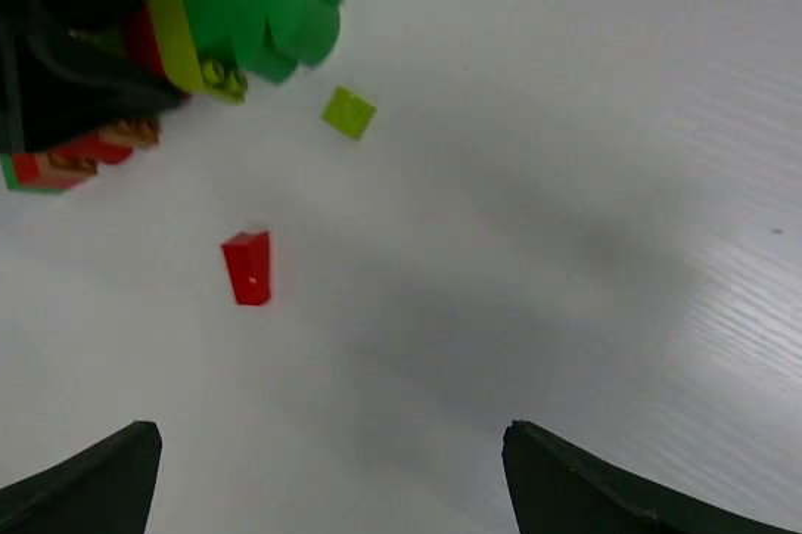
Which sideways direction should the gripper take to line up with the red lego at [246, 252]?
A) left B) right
A)
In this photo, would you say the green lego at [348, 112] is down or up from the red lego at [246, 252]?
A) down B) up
B)
